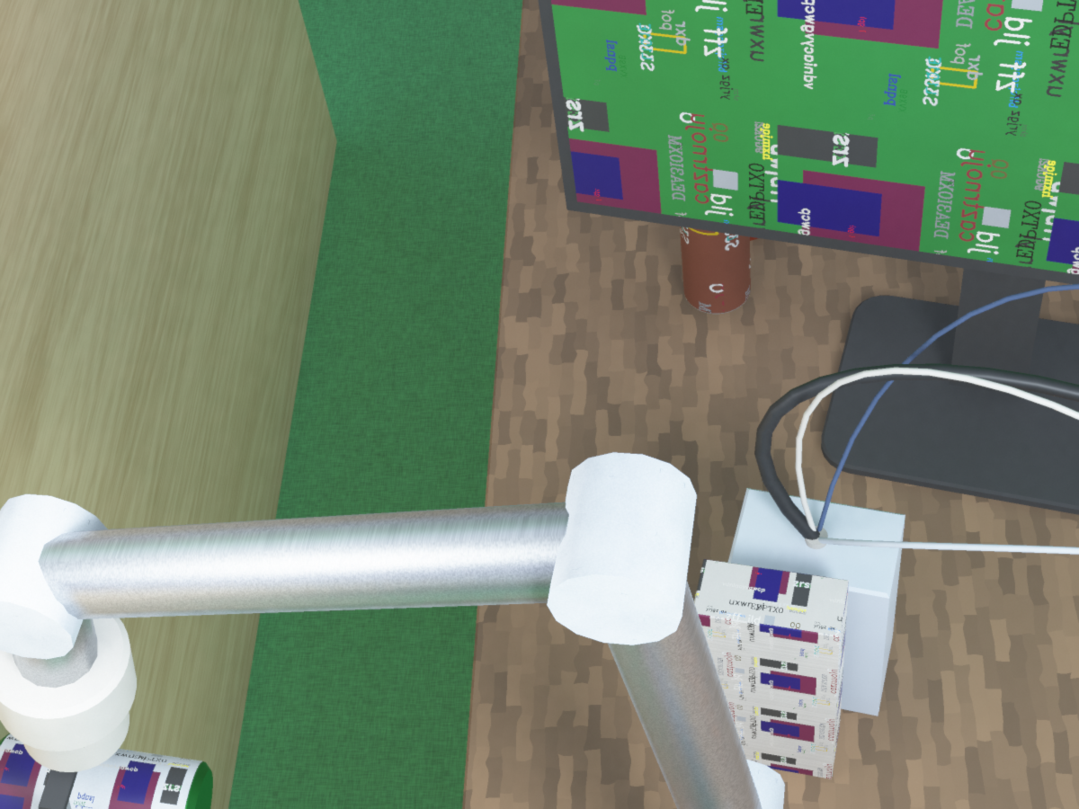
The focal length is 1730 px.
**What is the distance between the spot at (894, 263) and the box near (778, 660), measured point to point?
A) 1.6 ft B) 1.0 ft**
A)

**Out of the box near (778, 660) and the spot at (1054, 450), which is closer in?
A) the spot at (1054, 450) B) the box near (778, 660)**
B)

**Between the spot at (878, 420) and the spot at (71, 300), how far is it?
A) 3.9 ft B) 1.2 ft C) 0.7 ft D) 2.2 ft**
D)

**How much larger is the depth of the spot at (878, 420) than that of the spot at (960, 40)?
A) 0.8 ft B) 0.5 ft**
A)

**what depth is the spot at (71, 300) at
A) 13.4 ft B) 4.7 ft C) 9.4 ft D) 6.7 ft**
B)

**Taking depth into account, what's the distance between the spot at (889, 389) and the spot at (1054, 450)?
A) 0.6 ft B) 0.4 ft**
B)

